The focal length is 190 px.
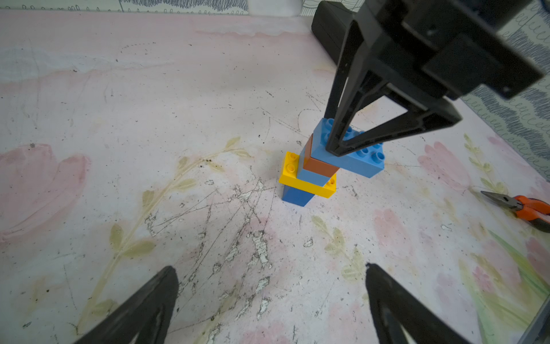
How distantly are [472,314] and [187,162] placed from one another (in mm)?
408

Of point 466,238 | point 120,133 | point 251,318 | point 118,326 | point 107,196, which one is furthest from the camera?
point 466,238

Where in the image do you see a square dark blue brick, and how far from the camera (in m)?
(297, 197), 0.244 m

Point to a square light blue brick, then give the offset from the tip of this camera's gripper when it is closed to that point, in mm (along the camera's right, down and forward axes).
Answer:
(312, 177), offset (44, -41, 109)

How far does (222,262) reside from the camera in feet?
0.692

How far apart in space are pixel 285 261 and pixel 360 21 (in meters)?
0.220

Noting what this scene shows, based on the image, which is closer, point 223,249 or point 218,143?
point 223,249

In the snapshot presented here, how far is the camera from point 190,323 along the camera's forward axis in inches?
7.13

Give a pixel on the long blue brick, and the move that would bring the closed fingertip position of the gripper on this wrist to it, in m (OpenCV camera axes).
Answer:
(357, 160), offset (0.076, -0.056, 0.075)

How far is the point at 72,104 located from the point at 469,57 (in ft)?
1.305

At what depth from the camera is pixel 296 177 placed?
0.212 m

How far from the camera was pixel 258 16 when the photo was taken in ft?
1.603

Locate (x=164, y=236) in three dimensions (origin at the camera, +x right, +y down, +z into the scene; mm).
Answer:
(-116, 70, 211)

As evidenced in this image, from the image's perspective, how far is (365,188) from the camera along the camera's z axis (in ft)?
0.989

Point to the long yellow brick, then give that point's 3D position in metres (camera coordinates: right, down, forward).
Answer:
(290, 166), at (0.021, -0.001, 0.217)

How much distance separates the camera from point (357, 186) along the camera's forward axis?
0.300m

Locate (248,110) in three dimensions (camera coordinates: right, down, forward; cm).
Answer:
(-3.9, -9.0, 32.6)

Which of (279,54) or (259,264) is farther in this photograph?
(279,54)

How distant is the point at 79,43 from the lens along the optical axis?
317 millimetres

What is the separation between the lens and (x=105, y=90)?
0.284 metres

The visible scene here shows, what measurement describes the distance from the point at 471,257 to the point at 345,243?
202 millimetres
